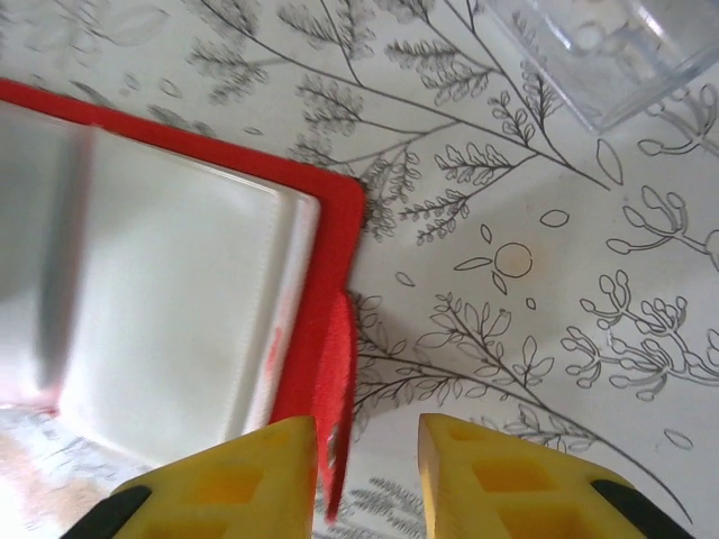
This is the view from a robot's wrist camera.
Give me the depth of point (220, 163). Answer in inches.
4.7 inches
Compute the depth of point (683, 88) in camera coordinates. Answer in inches.
3.7 inches
How far into the scene is point (688, 373), counting from the camera? Answer in inches.
4.1 inches
I'm trying to tell which is farther from the camera, point (32, 328) or point (421, 390).
point (32, 328)
What's the distance between point (421, 390) and point (220, 163)? Answer in inches.
3.2 inches
Could you estimate how far point (611, 496) is from the camera? Answer in inches.
2.3 inches
depth of point (573, 391)
Answer in inches.
4.3 inches
